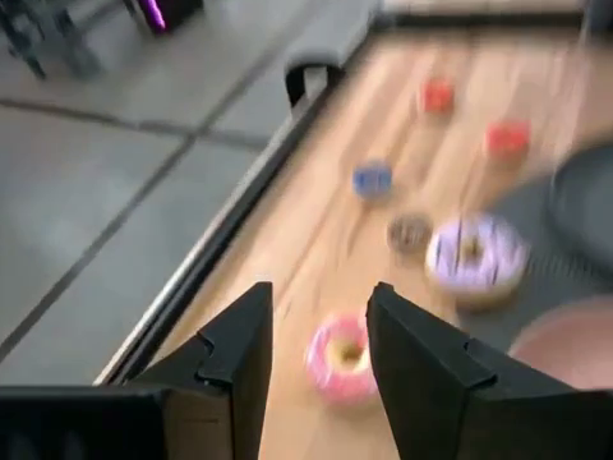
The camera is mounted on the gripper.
Q1. Counting the lilac-iced donut at (478, 248) and the sprinkled donut at (339, 359), how many lie further right in the image than the sprinkled donut at (339, 359): none or one?
A: none B: one
A1. B

Q2. To bring the lilac-iced donut at (478, 248) and the gripper together by moving only the gripper, which way should it go in the camera view: right or left?
A: left B: right
A2. B

Q3. Tearing strips off a print of this image starting at its bottom, which of the lilac-iced donut at (478, 248) or the sprinkled donut at (339, 359) is torn away first?
A: the sprinkled donut B: the lilac-iced donut
A3. A

